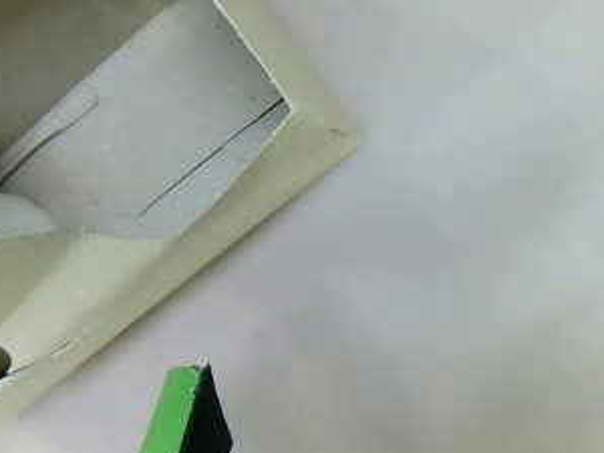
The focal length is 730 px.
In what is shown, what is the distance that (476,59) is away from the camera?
23.2cm

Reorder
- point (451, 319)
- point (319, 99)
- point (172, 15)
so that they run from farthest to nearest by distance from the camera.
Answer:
1. point (172, 15)
2. point (451, 319)
3. point (319, 99)

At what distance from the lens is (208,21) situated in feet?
0.840

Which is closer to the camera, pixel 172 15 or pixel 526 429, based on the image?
pixel 526 429

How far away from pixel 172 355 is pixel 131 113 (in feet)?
0.291

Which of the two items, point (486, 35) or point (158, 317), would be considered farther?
point (158, 317)

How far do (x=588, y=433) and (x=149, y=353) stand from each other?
15.6 cm

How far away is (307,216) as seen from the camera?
0.809ft

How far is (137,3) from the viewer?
0.801ft

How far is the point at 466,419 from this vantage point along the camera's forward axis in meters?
0.233

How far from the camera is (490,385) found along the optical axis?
231 millimetres

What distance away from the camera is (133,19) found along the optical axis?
25.3 cm

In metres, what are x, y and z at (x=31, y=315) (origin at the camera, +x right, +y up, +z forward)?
(-0.073, -0.024, 0.186)

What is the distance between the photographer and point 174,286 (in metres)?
0.247

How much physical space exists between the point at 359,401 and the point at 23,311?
116mm

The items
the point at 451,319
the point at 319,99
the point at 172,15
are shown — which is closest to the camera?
the point at 319,99

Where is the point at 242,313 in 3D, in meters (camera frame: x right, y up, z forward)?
(-0.021, -0.030, 0.252)

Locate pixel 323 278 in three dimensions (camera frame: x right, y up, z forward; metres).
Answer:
(0.007, -0.018, 0.245)

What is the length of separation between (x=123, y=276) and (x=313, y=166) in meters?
0.067

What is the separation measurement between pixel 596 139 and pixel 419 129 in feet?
0.192

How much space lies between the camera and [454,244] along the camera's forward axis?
0.234 m

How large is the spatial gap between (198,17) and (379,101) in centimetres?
7.5

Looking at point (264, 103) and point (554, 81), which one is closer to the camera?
point (554, 81)
